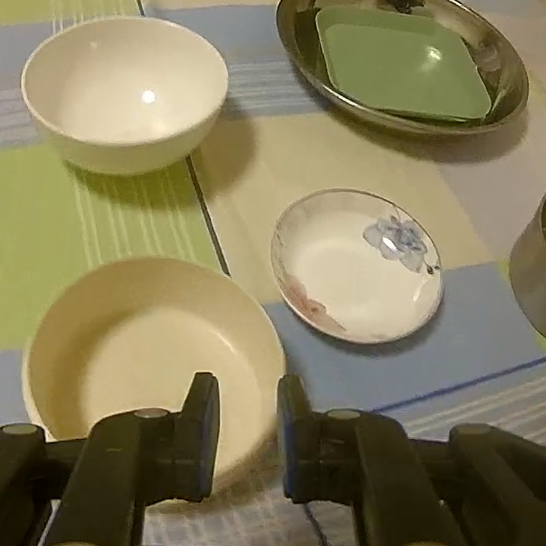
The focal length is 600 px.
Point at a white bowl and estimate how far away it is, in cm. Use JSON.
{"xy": [121, 96], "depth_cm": 38.8}
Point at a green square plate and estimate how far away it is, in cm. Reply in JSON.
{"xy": [394, 63], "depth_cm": 48.5}
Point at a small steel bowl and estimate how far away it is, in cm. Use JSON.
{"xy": [501, 71], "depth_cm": 46.2}
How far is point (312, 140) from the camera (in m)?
0.421
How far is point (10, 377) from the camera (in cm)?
29.0
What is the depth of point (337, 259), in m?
0.362
